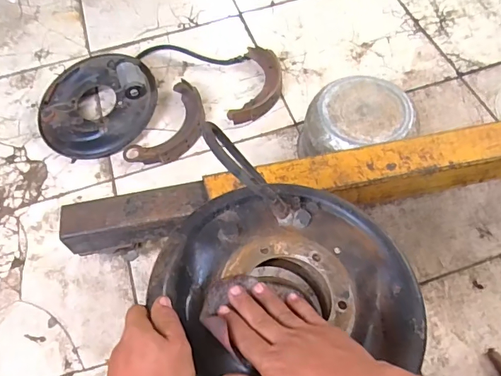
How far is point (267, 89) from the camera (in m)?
0.98
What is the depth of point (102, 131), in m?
0.93
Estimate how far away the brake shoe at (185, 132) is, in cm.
95.9
